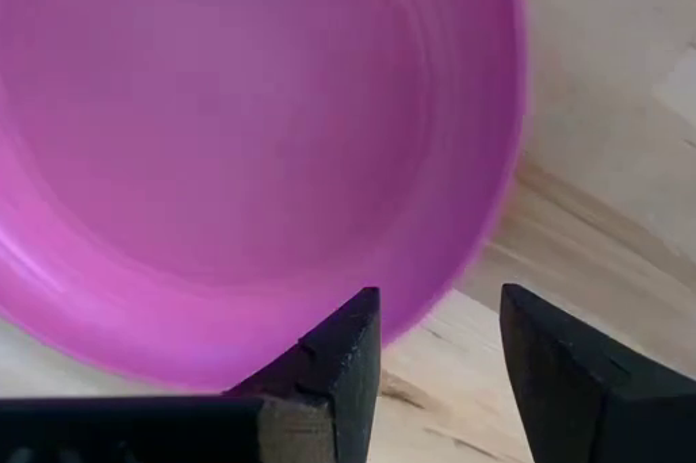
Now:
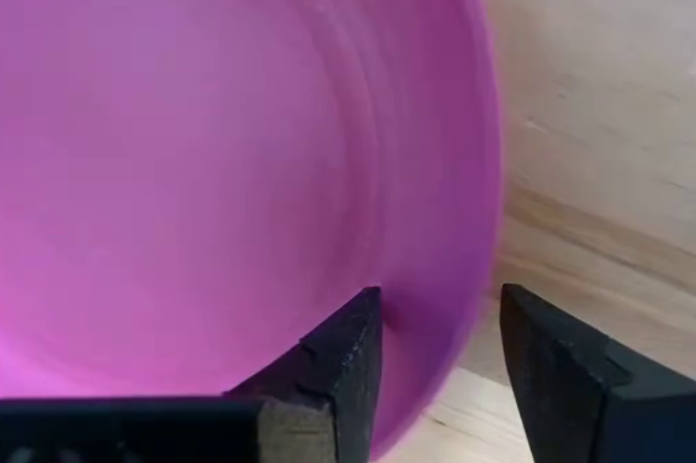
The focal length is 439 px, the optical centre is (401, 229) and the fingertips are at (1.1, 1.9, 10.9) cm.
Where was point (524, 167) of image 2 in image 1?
[532, 145]
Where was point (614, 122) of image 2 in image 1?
[599, 121]
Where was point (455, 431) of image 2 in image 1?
[446, 341]
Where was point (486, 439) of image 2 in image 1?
[469, 350]
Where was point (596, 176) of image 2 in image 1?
[581, 158]
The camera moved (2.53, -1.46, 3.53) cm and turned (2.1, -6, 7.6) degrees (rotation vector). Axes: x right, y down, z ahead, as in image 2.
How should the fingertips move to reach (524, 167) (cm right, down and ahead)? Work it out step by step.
Same point in image 1: (532, 145)
Lens distortion: small
With the camera's turn undone = (532, 145) rotated by (-2.1, 6, -7.6) degrees = (571, 139)
Shift in x = 571 - 524 = 47 px
Pixels from centre = 571 - 401 = 170 px
Depth = (focal length * move right - pixels from centre * move ahead) / shift = (439 * 2.53 - 170 * 3.53) / 47 = (1110.67 - 600.1) / 47 = 510.57 / 47 = 10.9 cm
Right of the camera = (x - centre x) * depth / focal length = (524 - 401) * 10.9 / 439 = 3.1 cm
Down from the camera = (y - centre y) * depth / focal length = (167 - 229) * 10.9 / 439 = -1.5 cm
Offset = (right, down, depth) - fingertips = (3.1, -1.5, 10.9) - (1.1, 1.9, 10.9) = (2.0, -3.4, 0.0) cm
Is that point where the fingertips would close? no
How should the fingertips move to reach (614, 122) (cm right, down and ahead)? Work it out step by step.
Same point in image 1: (599, 121)
Lens distortion: small
With the camera's turn undone = (599, 121) rotated by (-2.1, 6, -7.6) degrees = (639, 103)
Shift in x = 639 - 614 = 25 px
Pixels from centre = 639 - 401 = 238 px
Depth = (focal length * move right - pixels from centre * move ahead) / shift = (439 * 2.53 - 238 * 3.53) / 25 = (1110.67 - 840.14) / 25 = 270.53 / 25 = 10.8 cm
Right of the camera = (x - centre x) * depth / focal length = (614 - 401) * 10.8 / 439 = 5.2 cm
Down from the camera = (y - centre y) * depth / focal length = (122 - 229) * 10.8 / 439 = -2.6 cm
Offset = (right, down, depth) - fingertips = (5.2, -2.6, 10.8) - (1.1, 1.9, 10.9) = (4.1, -4.5, -0.1) cm
Is that point where the fingertips would close? no
